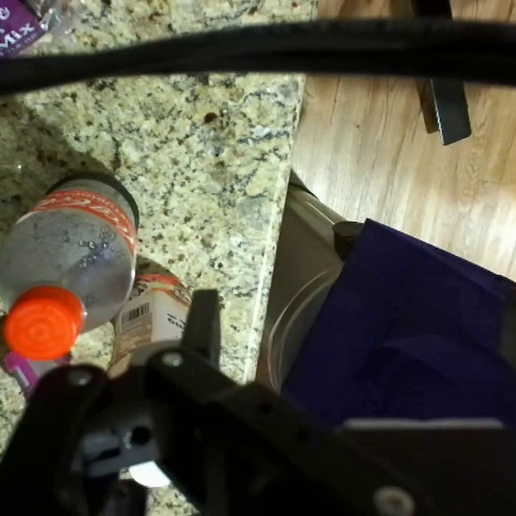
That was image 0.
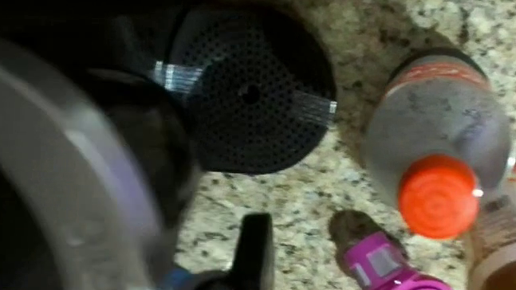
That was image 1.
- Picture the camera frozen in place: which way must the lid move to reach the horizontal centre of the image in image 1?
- Left.
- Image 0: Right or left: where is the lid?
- Left.
